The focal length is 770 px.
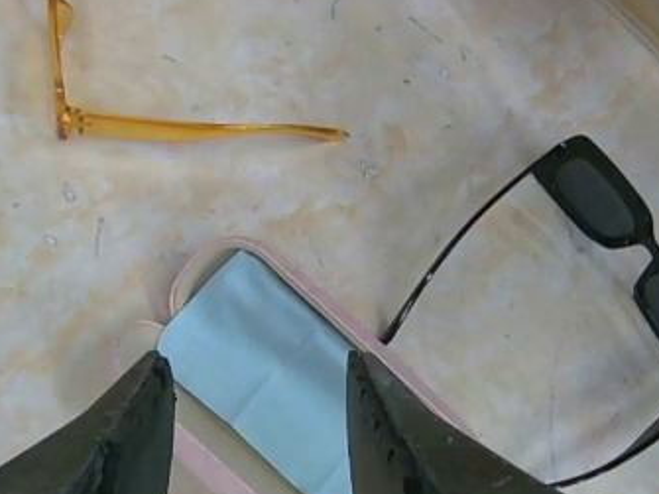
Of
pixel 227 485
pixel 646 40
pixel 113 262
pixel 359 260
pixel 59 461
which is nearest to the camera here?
pixel 59 461

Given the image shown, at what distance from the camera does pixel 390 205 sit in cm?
40.8

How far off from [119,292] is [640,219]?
265 mm

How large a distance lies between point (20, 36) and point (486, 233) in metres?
0.26

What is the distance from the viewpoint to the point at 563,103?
1.545 ft

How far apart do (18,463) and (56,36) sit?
0.29 meters

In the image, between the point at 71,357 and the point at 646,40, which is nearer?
the point at 71,357

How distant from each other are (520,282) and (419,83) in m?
0.12

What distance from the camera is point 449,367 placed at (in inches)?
15.34

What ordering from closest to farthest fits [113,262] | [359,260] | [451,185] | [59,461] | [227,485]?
[59,461], [227,485], [113,262], [359,260], [451,185]

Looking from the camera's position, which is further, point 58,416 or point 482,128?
point 482,128

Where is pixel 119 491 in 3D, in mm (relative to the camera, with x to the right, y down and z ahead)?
(-27, 31, 94)

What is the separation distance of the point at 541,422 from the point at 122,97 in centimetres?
26.7

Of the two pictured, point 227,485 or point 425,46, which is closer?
point 227,485

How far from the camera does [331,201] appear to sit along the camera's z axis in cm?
39.7

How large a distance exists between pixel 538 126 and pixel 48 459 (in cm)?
41.1

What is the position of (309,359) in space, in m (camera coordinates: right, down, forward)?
(-0.009, 0.049, 0.336)

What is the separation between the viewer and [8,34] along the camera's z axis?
36.7 cm

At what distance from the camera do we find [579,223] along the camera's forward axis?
442 millimetres

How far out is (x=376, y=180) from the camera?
16.18 inches

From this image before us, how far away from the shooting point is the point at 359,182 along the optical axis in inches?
16.01

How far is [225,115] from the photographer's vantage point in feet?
1.29

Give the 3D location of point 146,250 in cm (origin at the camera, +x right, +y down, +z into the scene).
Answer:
(-8.6, 0.2, 35.5)
